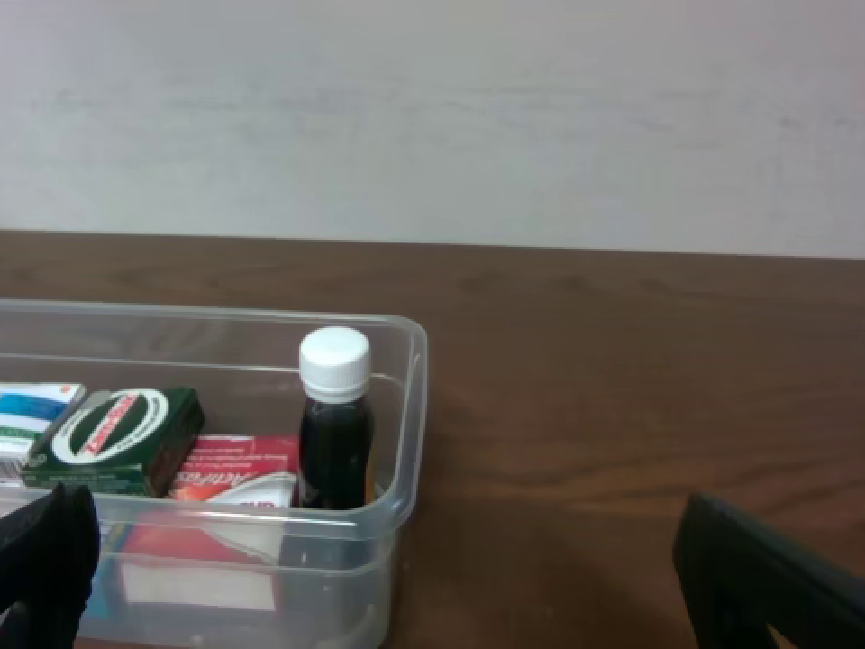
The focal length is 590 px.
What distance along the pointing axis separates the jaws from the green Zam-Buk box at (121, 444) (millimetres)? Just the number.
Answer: 152
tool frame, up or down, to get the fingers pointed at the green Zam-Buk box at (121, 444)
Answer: down
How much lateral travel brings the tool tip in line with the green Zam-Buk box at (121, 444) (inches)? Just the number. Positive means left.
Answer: +4.9
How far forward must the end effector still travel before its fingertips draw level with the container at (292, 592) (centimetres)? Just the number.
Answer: 8.8
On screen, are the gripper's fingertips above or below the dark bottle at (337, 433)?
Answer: Below.
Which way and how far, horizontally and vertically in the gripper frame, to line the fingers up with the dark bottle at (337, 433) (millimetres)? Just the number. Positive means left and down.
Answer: +21, +75
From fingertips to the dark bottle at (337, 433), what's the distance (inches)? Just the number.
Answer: 6.1
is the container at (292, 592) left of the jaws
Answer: Yes.
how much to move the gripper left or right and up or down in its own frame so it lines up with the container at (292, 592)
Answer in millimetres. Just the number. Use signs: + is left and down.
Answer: +36, +115
